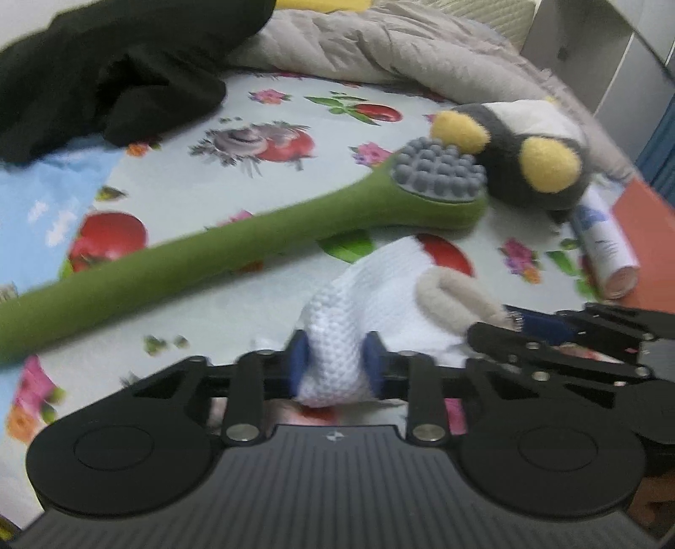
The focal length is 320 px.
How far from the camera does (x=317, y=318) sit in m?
0.145

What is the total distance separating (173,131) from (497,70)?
569mm

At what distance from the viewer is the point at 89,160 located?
223mm

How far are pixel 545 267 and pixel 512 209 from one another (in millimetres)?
83

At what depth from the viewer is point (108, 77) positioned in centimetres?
21.2

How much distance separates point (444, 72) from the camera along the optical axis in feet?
1.452

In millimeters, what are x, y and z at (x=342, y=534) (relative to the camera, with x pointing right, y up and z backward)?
(1, -41, -35)

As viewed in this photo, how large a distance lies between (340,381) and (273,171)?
7.75 inches

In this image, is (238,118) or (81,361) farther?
(238,118)

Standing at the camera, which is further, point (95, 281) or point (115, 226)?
point (115, 226)

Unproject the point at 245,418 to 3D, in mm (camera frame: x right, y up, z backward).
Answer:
(-21, -36, -65)

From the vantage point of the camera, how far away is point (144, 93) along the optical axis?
230mm

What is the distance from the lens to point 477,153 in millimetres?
275

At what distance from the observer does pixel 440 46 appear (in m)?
0.461

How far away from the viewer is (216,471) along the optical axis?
46 millimetres

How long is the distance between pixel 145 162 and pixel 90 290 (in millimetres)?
158

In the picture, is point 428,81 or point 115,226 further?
point 428,81

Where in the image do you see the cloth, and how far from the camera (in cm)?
[379,291], 17.8 cm
